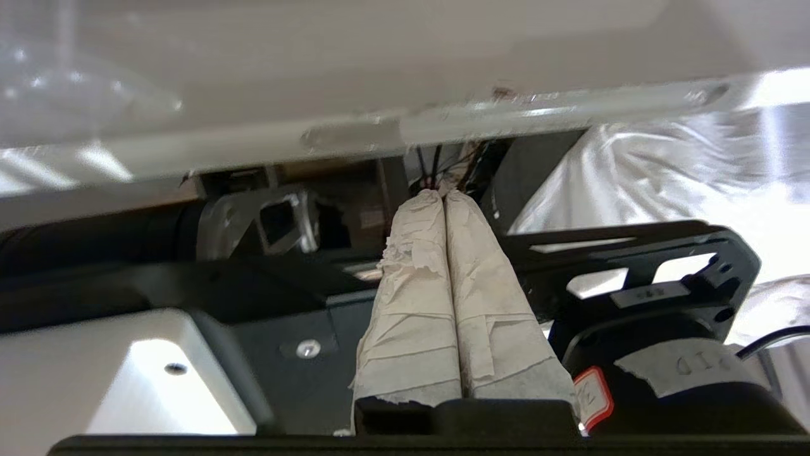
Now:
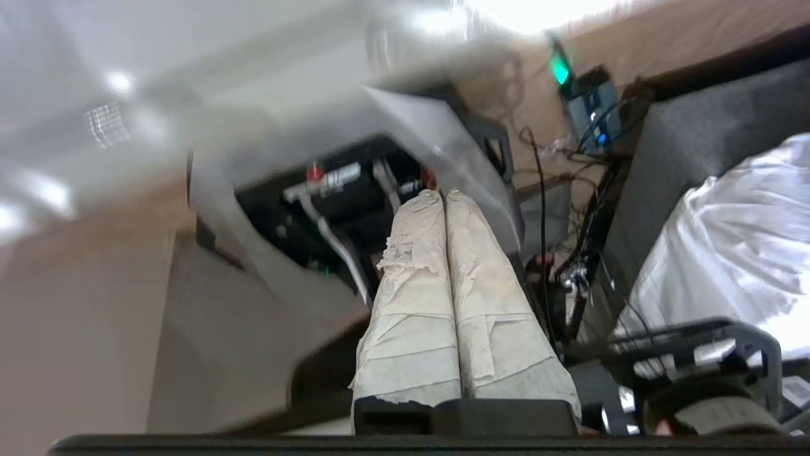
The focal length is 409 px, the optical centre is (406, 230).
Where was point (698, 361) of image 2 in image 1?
[662, 281]
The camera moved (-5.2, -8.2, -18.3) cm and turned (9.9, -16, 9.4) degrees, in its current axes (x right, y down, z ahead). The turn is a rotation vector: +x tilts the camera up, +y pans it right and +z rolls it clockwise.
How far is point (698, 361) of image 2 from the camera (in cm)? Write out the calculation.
In image 1: (662, 281)
Lens distortion: small
Corrected for the turn = (662, 281) rotated by (-9.9, 16, -9.4) degrees = (889, 312)
Parallax in x = 889 − 698 = 191 px
Pixels from centre = 889 − 406 = 483 px
Depth = (focal length × move right − pixels from centre × move ahead) / parallax = (409 × (-5.2) − 483 × (-18.3)) / 191 = (-2126.8 − (-8838.9)) / 191 = 6712.1 / 191 = 35.1 cm
